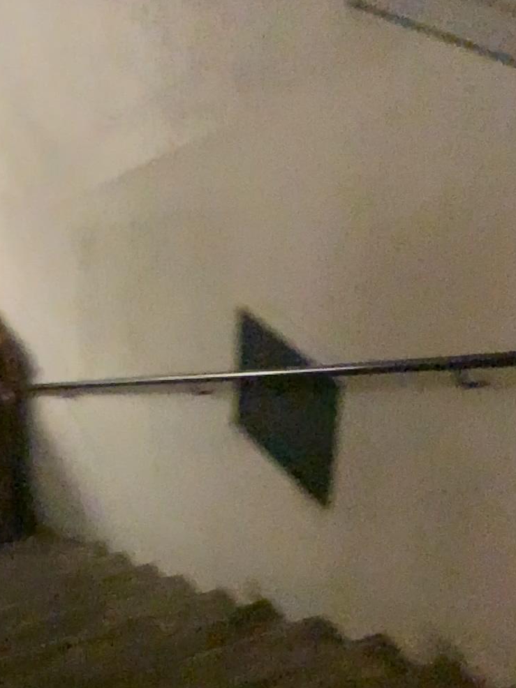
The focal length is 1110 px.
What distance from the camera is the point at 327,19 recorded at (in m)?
2.78

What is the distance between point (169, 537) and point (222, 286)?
122 cm

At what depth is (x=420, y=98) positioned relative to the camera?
2.56 meters

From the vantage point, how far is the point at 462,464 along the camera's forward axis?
8.95ft

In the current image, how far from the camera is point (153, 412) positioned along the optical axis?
421 cm

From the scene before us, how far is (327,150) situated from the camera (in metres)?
2.91

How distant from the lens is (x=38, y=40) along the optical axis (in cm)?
432

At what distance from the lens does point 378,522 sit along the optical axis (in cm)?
309

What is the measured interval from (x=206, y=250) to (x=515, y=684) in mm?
1638

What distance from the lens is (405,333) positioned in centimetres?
281

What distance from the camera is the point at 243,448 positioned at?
369 centimetres

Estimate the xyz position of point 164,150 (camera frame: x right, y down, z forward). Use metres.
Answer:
(-0.30, -0.63, 3.65)

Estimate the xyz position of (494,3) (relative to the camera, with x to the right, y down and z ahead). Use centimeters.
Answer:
(47, -68, 230)

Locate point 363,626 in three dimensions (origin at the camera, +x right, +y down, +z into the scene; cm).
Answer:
(31, 84, 325)
